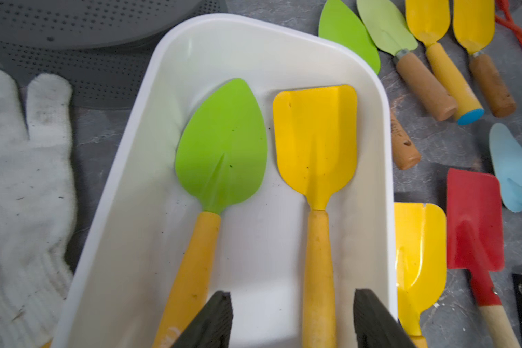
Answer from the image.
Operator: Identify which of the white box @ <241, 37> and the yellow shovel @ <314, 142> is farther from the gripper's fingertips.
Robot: the white box
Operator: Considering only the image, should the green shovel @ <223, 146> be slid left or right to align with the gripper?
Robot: right
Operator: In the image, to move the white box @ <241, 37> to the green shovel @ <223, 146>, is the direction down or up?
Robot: down
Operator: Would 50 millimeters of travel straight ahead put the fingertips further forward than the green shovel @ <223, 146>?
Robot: no
